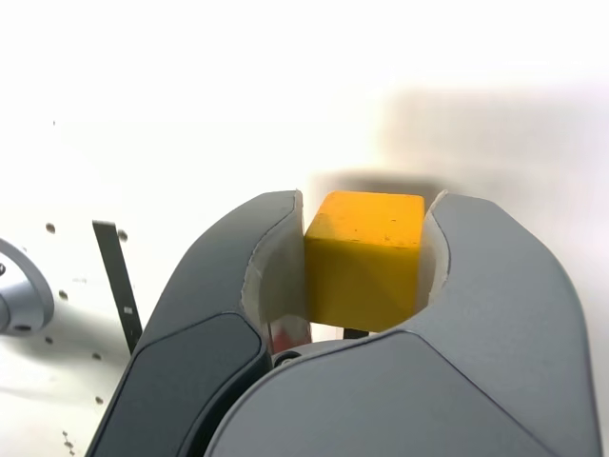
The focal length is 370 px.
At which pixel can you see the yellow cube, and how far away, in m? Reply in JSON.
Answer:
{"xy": [364, 257], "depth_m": 0.121}

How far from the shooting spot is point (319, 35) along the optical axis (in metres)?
0.186

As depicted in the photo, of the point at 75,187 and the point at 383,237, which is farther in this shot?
the point at 75,187

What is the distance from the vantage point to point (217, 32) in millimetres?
196

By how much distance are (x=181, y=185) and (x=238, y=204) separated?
40 mm

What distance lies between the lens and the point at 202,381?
0.065m

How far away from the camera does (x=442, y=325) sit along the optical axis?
2.55 inches

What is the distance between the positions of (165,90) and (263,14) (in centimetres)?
7.3

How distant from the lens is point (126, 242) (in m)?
0.276

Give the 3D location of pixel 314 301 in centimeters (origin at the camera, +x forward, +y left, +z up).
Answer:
(13.3, -0.5, -2.6)

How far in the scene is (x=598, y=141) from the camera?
0.587 feet

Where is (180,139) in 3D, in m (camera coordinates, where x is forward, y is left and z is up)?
(0.228, 0.075, 0.055)

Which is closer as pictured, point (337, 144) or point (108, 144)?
point (337, 144)

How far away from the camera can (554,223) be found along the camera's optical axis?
200mm

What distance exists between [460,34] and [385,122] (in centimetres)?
5.1

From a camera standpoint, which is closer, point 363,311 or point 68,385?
point 363,311

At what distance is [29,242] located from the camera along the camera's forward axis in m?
0.299

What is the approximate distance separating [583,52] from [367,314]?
15.4cm
